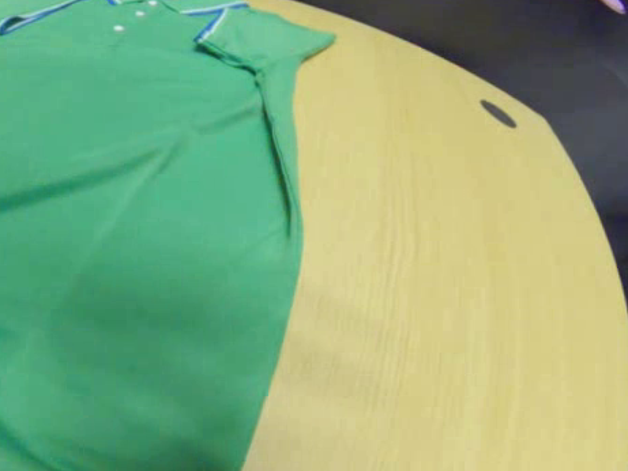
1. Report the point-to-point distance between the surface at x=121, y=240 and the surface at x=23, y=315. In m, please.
0.059 m
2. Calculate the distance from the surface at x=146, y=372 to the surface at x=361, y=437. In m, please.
0.097 m
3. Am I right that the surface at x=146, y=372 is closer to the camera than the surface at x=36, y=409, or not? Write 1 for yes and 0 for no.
0
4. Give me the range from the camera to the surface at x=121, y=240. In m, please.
0.184 m
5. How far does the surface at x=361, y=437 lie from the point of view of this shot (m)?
0.169 m
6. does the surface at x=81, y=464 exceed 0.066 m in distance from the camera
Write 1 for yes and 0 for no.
1
